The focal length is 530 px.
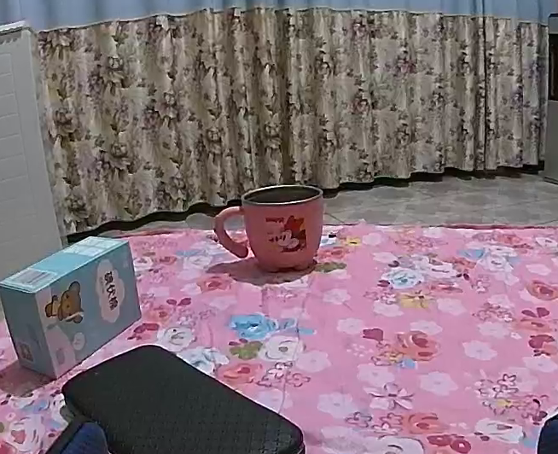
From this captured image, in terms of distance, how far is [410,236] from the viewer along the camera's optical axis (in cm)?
57.1

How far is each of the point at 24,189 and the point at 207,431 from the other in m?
1.612

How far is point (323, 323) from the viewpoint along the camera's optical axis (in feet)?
1.329

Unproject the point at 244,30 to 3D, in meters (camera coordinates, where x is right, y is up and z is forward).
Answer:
(-0.168, 0.910, 2.323)

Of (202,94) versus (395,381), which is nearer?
(395,381)

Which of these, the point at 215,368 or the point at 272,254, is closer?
the point at 215,368

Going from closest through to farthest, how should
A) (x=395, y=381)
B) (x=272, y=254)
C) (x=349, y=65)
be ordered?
(x=395, y=381), (x=272, y=254), (x=349, y=65)

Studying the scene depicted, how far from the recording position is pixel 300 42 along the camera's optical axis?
8.096 ft

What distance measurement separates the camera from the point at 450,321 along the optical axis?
1.276 ft

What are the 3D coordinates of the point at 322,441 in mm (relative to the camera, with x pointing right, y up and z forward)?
(22, -116, 268)

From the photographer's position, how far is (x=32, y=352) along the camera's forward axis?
0.352 metres

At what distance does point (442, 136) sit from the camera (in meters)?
2.865

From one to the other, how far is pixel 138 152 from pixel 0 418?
214.3 centimetres

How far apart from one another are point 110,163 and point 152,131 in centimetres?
23.7

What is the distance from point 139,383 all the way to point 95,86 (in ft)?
7.030

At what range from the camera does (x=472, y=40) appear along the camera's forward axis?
8.951 ft

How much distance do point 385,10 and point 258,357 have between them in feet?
8.448

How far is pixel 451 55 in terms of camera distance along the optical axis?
2.740 m

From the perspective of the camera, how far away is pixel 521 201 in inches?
97.15

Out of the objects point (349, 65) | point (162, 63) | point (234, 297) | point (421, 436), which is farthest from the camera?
point (349, 65)

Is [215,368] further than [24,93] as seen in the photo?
No

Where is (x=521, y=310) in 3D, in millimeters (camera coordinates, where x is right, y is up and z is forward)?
(200, -66, 399)

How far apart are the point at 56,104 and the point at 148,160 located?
0.506 m
